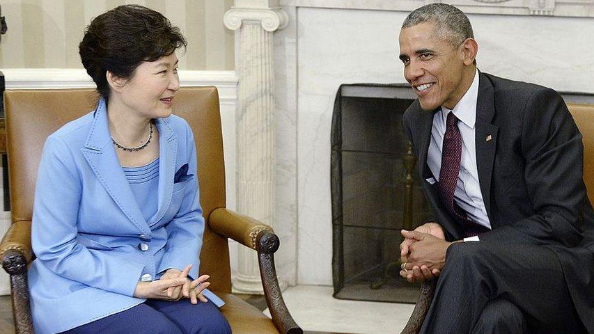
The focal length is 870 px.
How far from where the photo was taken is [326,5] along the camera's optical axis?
398 centimetres

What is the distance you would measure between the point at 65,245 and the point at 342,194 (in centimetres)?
200

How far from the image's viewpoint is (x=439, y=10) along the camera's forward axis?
252cm

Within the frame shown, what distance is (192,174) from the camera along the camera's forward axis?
255 centimetres

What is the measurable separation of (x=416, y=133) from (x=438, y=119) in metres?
0.08

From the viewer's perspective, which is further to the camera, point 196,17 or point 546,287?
point 196,17

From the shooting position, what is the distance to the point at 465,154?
2.54 metres

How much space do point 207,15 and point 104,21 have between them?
181 cm

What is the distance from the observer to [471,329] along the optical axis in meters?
2.15

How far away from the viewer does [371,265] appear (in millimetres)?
4194

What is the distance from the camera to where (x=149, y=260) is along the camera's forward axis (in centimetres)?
239

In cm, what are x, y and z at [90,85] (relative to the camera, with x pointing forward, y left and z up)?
(403, 95, 38)

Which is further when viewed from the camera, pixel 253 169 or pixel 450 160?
pixel 253 169

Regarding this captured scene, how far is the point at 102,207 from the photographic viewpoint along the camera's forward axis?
7.63 feet

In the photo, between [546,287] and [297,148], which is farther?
[297,148]

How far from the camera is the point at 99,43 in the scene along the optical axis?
2326 millimetres

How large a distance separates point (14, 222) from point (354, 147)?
6.14 feet

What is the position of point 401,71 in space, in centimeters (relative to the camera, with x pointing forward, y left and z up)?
(398, -48, 44)

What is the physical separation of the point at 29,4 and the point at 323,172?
5.16 ft

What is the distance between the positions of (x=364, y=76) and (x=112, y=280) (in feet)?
6.73

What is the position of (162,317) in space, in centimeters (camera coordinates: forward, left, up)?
(224, 34, -38)
